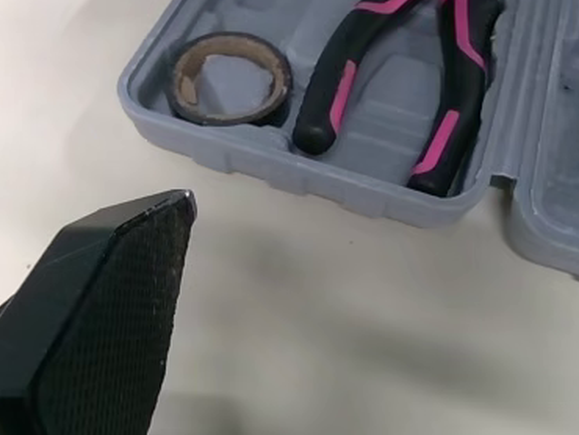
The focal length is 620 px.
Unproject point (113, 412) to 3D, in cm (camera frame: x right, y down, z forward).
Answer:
(-2.0, 2.2, 7.5)

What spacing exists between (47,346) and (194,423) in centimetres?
11.3

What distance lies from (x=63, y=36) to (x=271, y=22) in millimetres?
78

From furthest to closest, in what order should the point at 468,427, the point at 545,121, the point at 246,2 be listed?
the point at 246,2 > the point at 545,121 > the point at 468,427

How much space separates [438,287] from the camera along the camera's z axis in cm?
18.4

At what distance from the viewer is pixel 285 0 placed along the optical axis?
23.3 centimetres

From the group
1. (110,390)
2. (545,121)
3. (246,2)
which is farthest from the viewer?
(246,2)

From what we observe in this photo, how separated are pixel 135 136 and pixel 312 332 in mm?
89

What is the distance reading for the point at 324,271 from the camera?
18.7cm

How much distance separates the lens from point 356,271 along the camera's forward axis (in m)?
0.187

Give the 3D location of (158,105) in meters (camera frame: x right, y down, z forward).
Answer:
(-0.043, -0.037, 0.206)

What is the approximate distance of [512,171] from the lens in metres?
0.183

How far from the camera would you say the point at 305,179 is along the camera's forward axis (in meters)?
0.188

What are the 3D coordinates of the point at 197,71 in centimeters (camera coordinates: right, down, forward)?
(-3.2, -5.1, 21.3)

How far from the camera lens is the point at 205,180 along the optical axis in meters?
0.202

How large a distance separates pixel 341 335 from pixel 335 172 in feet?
0.154

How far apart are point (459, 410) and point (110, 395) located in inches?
4.71

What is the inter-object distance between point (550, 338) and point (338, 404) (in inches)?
2.53

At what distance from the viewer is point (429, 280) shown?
18.5 cm

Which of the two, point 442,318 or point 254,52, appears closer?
point 442,318

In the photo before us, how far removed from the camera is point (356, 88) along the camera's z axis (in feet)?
0.700

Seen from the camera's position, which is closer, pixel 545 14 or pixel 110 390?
pixel 110 390

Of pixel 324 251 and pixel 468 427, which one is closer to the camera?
pixel 468 427
